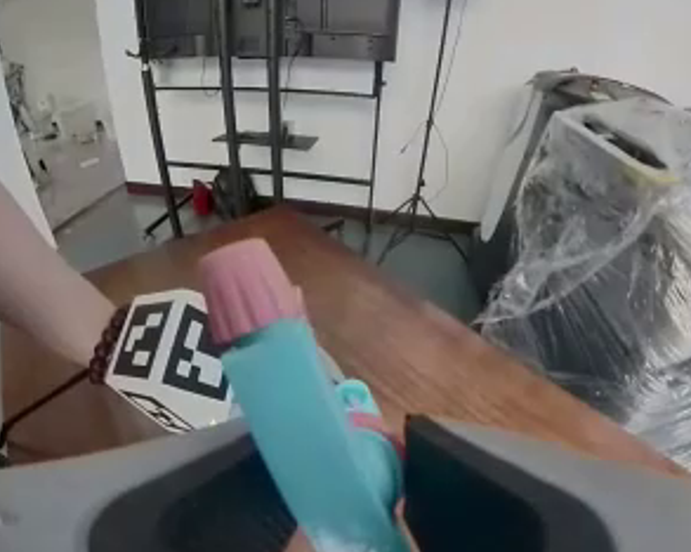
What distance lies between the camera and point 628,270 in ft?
1.449

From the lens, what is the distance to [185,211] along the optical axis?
6.663 feet

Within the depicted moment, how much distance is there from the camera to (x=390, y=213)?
1.828 meters

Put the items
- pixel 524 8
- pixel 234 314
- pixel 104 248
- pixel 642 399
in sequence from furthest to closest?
pixel 104 248, pixel 524 8, pixel 642 399, pixel 234 314

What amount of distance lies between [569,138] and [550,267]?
23.3 centimetres

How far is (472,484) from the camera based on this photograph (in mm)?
75

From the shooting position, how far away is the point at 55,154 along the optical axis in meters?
3.207

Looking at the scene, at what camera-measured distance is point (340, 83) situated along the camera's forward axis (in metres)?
1.426

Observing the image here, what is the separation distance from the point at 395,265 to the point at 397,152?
1.787 feet

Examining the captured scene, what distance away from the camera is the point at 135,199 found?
2367mm

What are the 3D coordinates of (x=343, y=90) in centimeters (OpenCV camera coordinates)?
(-1.4, -81.4, 144.5)

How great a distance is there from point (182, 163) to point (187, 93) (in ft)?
1.332

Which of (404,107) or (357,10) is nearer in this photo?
(357,10)

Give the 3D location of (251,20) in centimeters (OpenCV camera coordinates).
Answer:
(-38.2, -99.6, 117.3)

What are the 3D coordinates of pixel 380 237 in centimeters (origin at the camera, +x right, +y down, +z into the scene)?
(18.6, -20.3, 186.4)

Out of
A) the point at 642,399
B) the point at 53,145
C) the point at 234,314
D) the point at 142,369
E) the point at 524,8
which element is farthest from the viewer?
the point at 53,145

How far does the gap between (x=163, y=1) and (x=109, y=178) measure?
200.4cm

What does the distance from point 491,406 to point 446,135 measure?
1.415m

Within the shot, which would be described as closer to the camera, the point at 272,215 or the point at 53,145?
the point at 272,215

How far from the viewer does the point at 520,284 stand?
675mm

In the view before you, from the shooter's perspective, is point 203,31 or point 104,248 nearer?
point 203,31

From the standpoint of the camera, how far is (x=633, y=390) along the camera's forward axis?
1.493ft

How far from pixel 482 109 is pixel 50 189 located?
3361 mm
